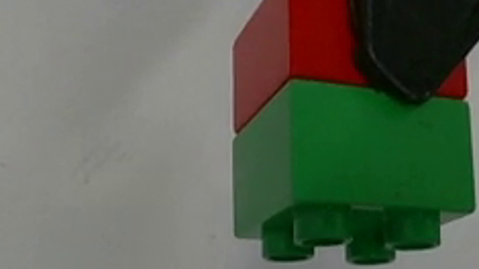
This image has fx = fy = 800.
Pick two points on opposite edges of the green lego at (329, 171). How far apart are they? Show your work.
True size ≈ 4.1 cm
Edge pixels: (234, 167), (474, 179)
Size in pixels = √((474 - 234)² + (179 - 167)²) = 240 px
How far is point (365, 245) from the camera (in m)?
0.133
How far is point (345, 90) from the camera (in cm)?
12.3
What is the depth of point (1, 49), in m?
0.384
